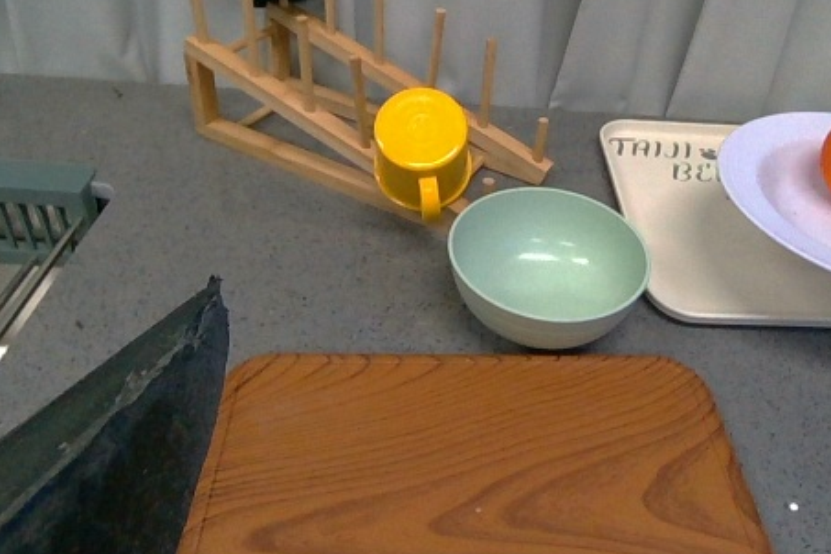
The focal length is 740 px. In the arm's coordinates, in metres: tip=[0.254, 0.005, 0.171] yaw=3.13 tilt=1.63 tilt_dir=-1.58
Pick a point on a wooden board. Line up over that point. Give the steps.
Wooden board: at (384, 481)
Spot straight below the gripper: below the image
Offset right in the image ≈ -0.044 m
Offset up in the image ≈ 0.197 m
Image right, in the arm's axes = (cos(yaw), sin(yaw)) = (cos(3.13), sin(3.13)) = (-1.000, 0.012)
Image up, in the arm's axes = (-sin(yaw), cos(yaw)) = (-0.012, -1.000)
Move = offset right × image right + offset up × image up = -0.044 × (-1.000, 0.012) + 0.197 × (-0.012, -1.000) = (0.042, -0.198) m
Target = tip + move = (0.254, 0.005) + (0.042, -0.198) = (0.296, -0.193) m
Distance to move = √(0.042² + (-0.198)²) = 0.202 m
Lined up before moving (within 0.02 m)? 0.202 ≥ 0.02, so no
